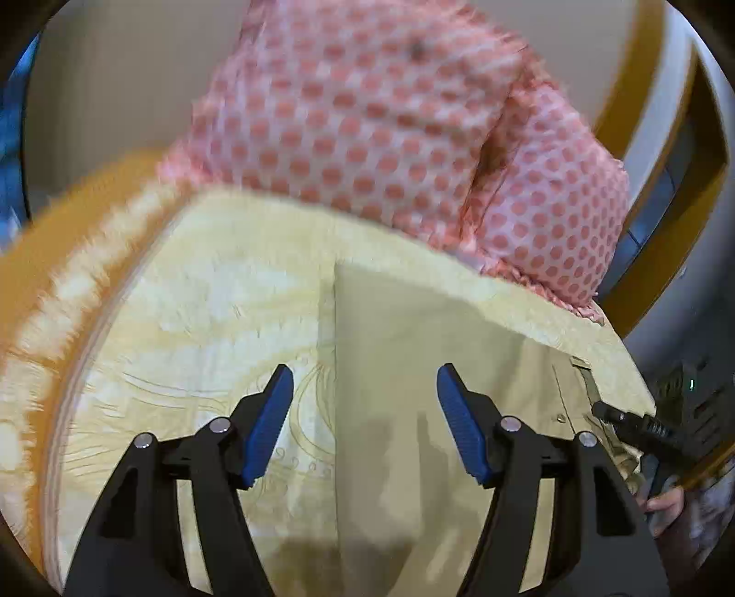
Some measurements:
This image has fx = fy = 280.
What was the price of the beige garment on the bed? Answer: The photo cannot show that.
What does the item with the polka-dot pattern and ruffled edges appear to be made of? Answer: Fabric.
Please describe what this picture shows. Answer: A wide-angle view shows a pair of dark gripper fingers with blue tips over a bed with a yellowish patterned cover, on which lie a beige piece of clothing and dotted pillows with ruffled edges, while a hand holds another gripper at the right.
Say the depth of pixel (x=395, y=210). (Unit: inches) Tell me briefly. Answer: It's 15.6 in away.
Can you estimate how far pixel (x=447, y=340) is from pixel (x=345, y=402) (inches)? Tell me briefly. Answer: Straight line: 4.8 in.
Please give distance of the yellow bedspread seen at (x=221, y=294) from pixel (x=330, y=530). (Unit: inches) Tell me briefly. Answer: Roughly 7.5 in in a straight line.
How far away from the viewer does the yellow bedspread seen at (x=221, y=294) sit (inches)? Tell me briefly. Answer: Close to 8.4 in.
